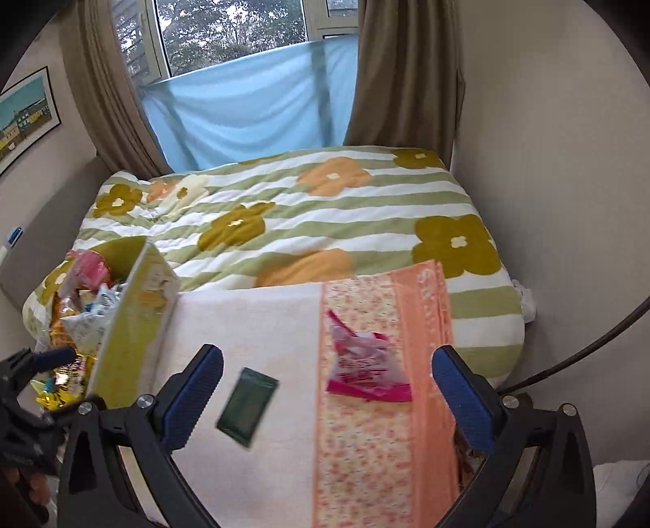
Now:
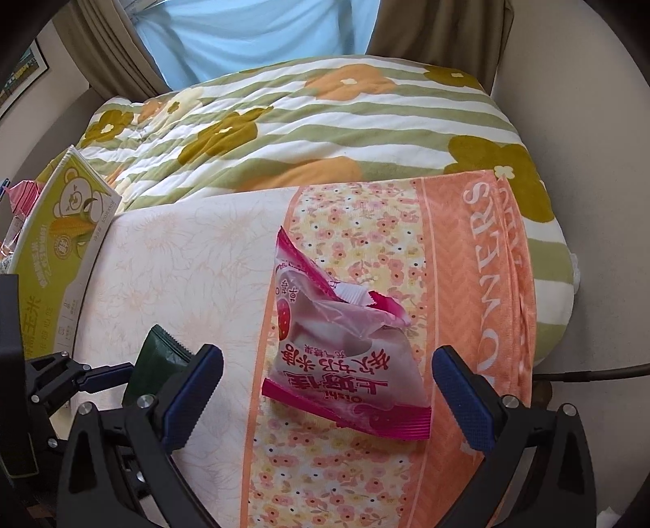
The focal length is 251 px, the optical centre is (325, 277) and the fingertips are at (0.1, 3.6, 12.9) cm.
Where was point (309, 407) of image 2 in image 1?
[351, 391]
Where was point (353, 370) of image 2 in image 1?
[371, 364]
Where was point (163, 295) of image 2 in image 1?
[248, 349]
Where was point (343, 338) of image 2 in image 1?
[365, 352]
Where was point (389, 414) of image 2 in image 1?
[390, 389]
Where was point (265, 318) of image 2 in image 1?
[319, 355]
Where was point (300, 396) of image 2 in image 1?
[348, 385]
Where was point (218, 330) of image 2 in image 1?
[293, 364]
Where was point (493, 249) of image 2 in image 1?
[433, 306]
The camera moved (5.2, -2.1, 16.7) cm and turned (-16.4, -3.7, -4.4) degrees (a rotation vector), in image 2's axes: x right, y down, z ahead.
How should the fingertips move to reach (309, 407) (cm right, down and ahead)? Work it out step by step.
Same point in image 1: (351, 391)
Lens distortion: significant, but it mostly cancels in the depth
With the camera's turn undone = (351, 391) rotated by (16.4, 3.7, 4.4) degrees = (359, 315)
Disparity in y = 315 - 407 = -92 px
Pixels from centre = 315 - 277 = 38 px
Depth = (focal length * move down - pixels from centre * move ahead) / disparity = (251 * (-2.1) - 38 * 16.7) / (-92) = (-527.1 - 634.6) / (-92) = -1161.7 / (-92) = 12.6 cm
Right of the camera ≈ -0.9 cm
Down from the camera ≈ 7.2 cm
Offset = (right, down, depth) - fingertips = (-0.9, 7.2, 12.6) - (0.1, 3.6, 12.9) = (-1.0, 3.6, -0.3) cm
Between the fingers? no
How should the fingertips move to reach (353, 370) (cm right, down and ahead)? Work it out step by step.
Same point in image 1: (371, 364)
Lens distortion: too large to triangulate
Estimated depth ≈ 11.3 cm
Right of the camera ≈ 1.3 cm
Down from the camera ≈ 4.4 cm
Offset = (right, down, depth) - fingertips = (1.3, 4.4, 11.3) - (0.1, 3.6, 12.9) = (1.2, 0.8, -1.6) cm
Between the fingers? yes
